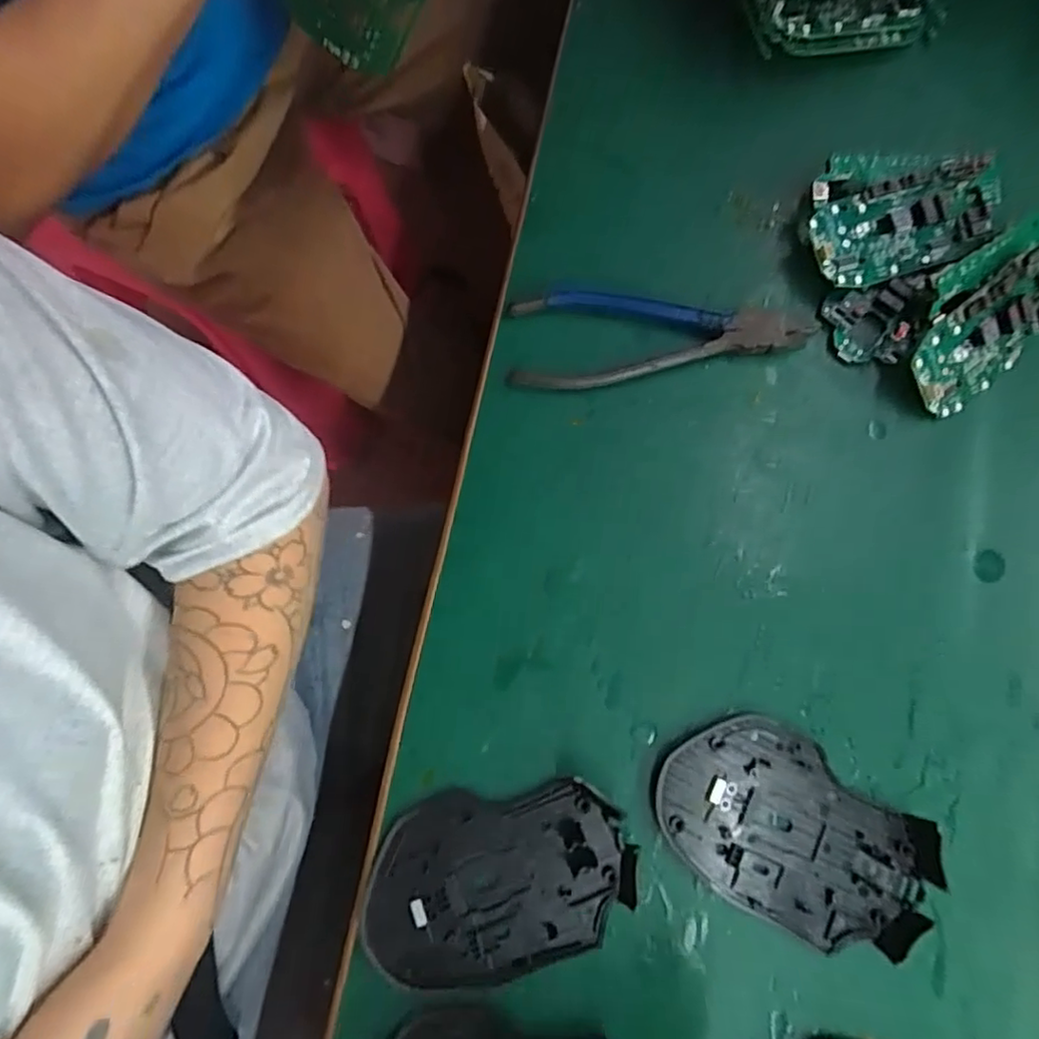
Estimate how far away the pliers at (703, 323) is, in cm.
30.3
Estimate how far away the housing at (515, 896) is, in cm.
25.7
